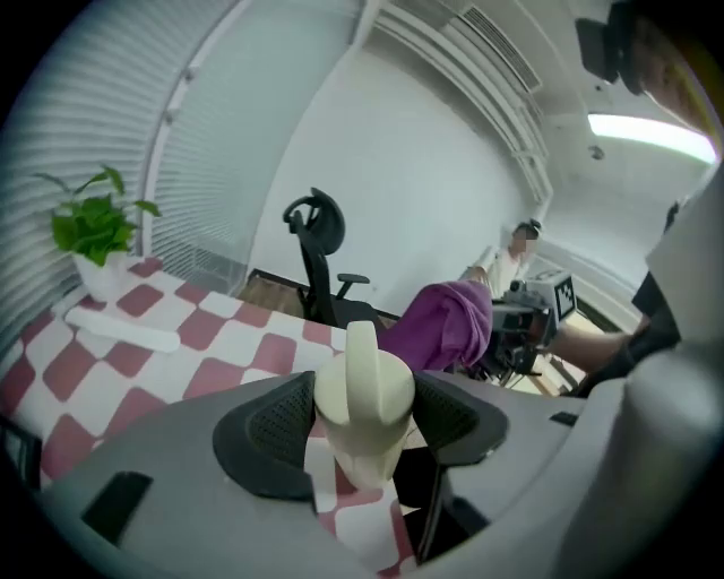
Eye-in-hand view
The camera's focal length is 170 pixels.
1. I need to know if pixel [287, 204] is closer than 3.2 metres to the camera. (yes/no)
Yes.
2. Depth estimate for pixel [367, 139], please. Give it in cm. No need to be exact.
123 centimetres.
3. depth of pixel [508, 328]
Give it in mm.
180 millimetres.
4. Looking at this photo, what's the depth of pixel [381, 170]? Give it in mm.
1399 millimetres.
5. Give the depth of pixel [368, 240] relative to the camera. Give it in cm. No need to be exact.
170 centimetres.
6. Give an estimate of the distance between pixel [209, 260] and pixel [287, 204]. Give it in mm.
838 millimetres.
